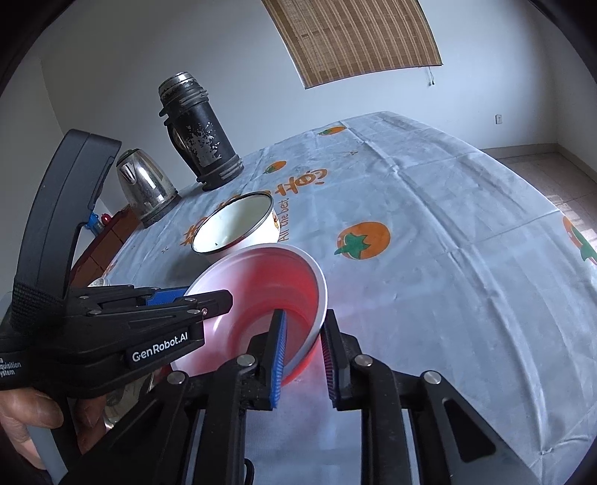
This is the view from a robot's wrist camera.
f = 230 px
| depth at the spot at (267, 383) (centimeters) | 7.0 |
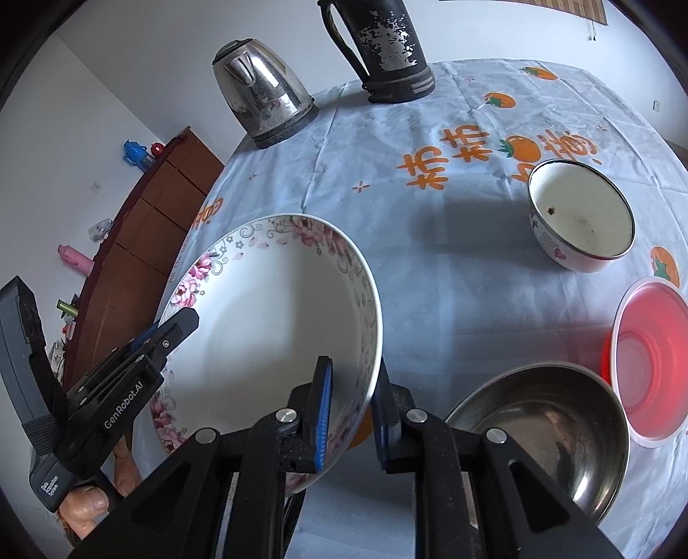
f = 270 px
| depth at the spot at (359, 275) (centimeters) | 12.5 |
